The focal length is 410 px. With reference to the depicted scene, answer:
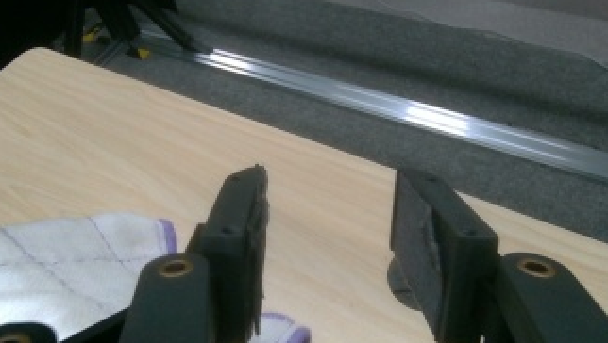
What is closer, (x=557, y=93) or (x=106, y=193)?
(x=106, y=193)

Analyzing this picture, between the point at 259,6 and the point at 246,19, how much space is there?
0.089 m

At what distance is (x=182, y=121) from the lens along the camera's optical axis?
42.5cm

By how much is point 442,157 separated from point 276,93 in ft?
1.764

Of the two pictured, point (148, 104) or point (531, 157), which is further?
point (531, 157)

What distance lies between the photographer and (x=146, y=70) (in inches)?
56.32

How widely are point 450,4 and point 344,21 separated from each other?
0.378 m

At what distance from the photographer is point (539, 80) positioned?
48.50 inches

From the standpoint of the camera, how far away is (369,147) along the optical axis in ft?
3.776

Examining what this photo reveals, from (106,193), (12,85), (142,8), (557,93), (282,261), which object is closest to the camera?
(282,261)

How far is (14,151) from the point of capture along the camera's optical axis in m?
0.422

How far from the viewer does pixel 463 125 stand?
1152mm

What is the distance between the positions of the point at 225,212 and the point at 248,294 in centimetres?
1.7

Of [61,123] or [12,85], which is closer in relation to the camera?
[61,123]

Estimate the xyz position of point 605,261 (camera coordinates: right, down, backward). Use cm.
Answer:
(22.1, 6.6, -30.6)

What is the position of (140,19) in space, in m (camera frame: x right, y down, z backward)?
(-0.612, -0.569, -1.511)

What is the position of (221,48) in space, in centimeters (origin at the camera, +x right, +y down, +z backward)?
(-29.4, -44.2, -145.7)

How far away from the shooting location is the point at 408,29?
1.410 m

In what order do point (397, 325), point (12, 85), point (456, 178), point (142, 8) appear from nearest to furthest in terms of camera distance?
point (397, 325) < point (12, 85) < point (456, 178) < point (142, 8)

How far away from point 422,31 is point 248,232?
4.819 feet

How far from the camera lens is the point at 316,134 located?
119.2 centimetres

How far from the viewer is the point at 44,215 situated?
0.373m

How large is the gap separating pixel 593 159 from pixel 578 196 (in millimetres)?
120
